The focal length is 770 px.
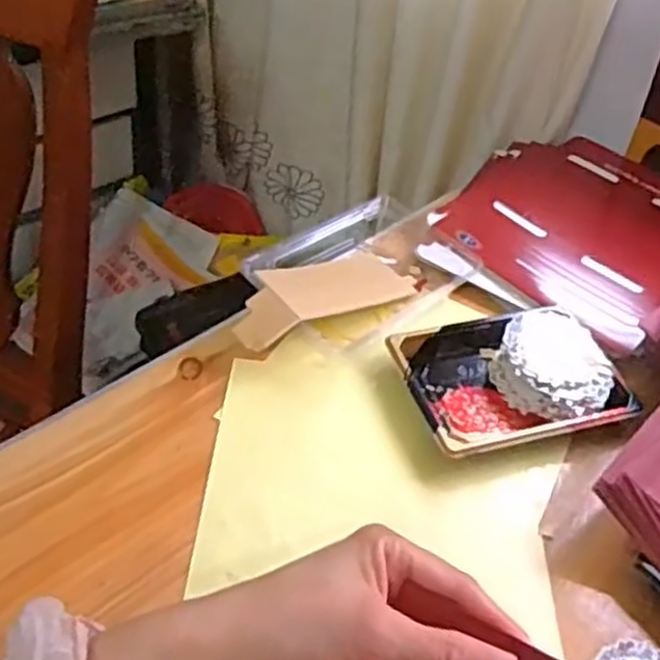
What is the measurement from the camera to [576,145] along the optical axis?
83.5 cm

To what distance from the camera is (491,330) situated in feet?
2.044

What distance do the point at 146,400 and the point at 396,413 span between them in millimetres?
180

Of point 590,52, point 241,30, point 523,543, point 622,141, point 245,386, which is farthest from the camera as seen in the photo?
point 241,30

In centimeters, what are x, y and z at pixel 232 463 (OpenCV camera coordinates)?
(-6.4, 8.5, 52.5)

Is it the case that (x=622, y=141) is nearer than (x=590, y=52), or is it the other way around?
(x=590, y=52)

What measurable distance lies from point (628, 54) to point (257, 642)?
703mm

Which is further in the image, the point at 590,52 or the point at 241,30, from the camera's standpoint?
the point at 241,30

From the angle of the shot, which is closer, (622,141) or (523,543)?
(523,543)

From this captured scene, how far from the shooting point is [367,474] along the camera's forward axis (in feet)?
1.745

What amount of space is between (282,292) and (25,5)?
0.372 metres

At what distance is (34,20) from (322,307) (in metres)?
0.384

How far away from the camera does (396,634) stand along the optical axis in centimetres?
34.0

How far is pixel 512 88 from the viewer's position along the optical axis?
0.805 metres

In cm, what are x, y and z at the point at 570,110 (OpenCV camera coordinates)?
(26.7, -24.5, 82.6)

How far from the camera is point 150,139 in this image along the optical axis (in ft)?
4.423

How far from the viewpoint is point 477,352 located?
61.8 centimetres

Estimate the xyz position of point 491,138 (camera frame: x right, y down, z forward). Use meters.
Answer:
(0.183, -0.219, 0.849)

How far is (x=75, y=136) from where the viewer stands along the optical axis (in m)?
0.715

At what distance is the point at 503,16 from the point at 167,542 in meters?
0.644

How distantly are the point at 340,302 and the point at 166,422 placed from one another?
16.5 cm

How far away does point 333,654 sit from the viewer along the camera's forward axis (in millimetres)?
338

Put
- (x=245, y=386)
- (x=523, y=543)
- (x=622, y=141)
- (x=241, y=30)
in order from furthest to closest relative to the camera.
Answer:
(x=241, y=30), (x=622, y=141), (x=245, y=386), (x=523, y=543)
